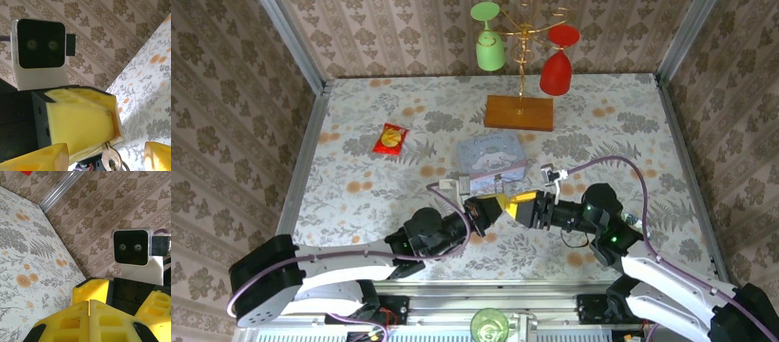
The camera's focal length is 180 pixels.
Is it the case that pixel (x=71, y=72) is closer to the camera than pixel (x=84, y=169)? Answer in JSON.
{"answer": false}

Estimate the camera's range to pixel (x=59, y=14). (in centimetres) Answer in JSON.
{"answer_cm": 68.2}

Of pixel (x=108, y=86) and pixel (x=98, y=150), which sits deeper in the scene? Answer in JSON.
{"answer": "pixel (x=108, y=86)"}

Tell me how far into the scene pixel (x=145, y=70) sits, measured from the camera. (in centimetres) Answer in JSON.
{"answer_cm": 54.5}

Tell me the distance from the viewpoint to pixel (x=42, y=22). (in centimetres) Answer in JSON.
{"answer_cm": 15.0}

